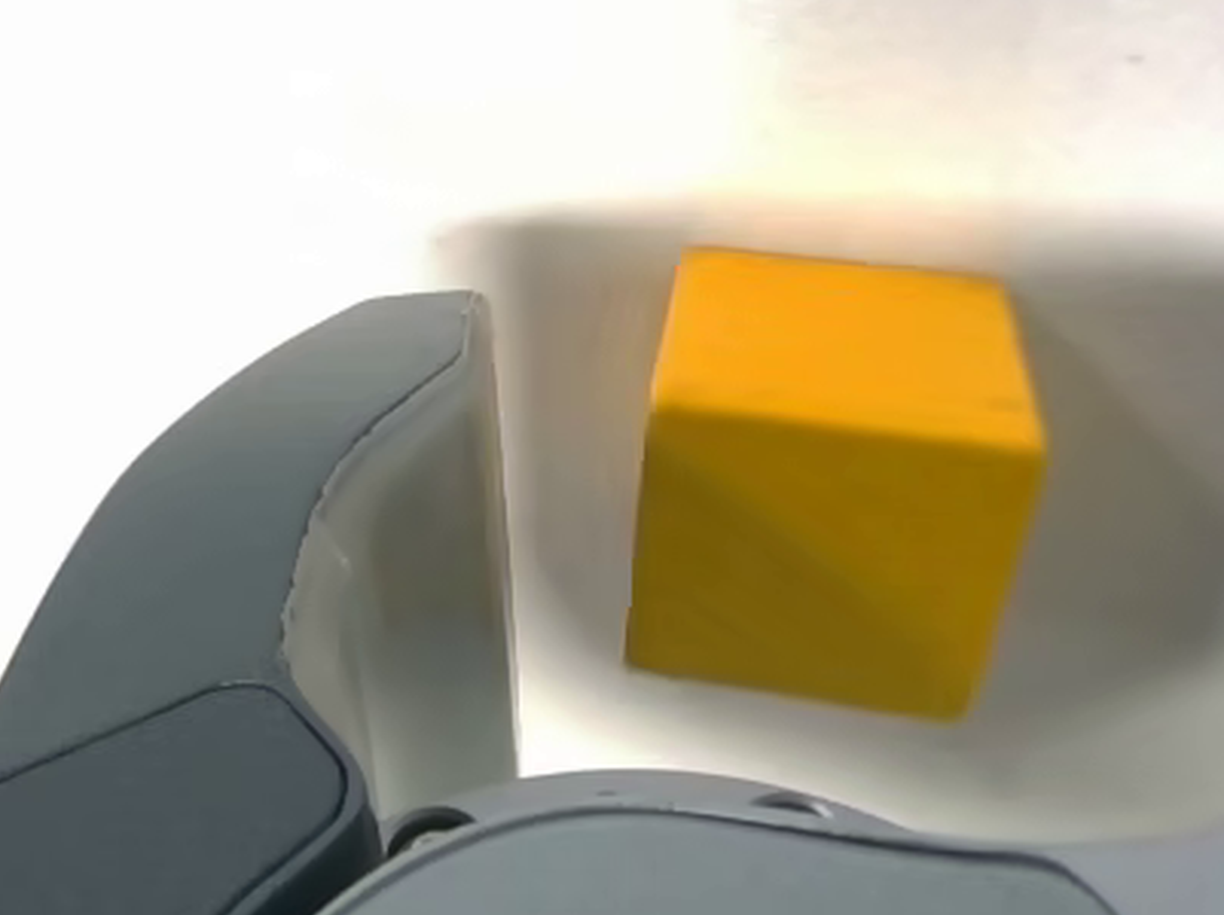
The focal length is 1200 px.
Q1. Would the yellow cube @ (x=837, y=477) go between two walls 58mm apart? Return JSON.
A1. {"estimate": true}

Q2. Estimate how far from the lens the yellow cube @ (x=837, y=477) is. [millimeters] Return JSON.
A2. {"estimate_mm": 123}

